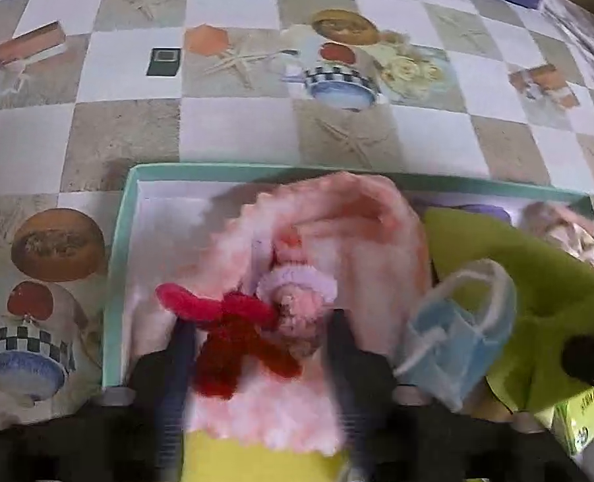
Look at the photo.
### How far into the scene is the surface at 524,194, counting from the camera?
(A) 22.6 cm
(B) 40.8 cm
A

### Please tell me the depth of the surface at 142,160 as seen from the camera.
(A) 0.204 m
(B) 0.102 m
A

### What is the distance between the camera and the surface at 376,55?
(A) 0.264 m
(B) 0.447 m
A

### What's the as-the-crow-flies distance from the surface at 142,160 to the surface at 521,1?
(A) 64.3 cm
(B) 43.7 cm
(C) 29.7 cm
B

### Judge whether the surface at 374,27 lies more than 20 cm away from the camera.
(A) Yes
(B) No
A

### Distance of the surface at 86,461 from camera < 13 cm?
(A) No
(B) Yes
B

